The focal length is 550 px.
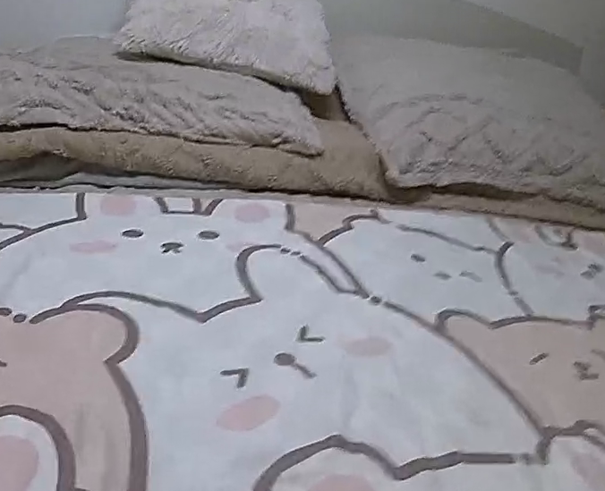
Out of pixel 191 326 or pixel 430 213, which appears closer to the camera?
pixel 191 326

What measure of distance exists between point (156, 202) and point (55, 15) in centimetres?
65.0

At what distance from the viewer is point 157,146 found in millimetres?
770

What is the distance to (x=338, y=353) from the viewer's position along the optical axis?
1.455ft

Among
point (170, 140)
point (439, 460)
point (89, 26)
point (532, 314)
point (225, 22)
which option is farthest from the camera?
point (89, 26)

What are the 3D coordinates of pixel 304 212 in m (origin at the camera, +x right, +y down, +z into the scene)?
(0.004, -0.044, 0.742)

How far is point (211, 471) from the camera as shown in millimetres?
304

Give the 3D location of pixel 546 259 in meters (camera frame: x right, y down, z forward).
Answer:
(0.366, 0.003, 0.767)

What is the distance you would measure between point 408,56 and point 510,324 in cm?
68.2

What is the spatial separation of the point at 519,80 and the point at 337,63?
0.39 m

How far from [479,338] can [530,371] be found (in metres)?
0.06

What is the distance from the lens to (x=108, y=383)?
0.36 metres

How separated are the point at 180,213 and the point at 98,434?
1.308 feet

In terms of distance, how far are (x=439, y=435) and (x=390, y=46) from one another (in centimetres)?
90.7

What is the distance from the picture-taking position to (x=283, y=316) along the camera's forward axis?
0.49 metres

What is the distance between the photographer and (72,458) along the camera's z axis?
0.29m

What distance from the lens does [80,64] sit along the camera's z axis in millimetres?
787

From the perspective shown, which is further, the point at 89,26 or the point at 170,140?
the point at 89,26

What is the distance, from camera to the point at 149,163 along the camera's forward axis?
30.07 inches

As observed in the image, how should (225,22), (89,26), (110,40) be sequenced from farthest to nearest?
(89,26) > (110,40) > (225,22)

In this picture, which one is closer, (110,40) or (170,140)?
(170,140)

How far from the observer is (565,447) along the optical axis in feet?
1.26

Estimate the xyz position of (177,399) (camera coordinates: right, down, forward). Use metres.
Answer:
(-0.086, 0.106, 0.363)
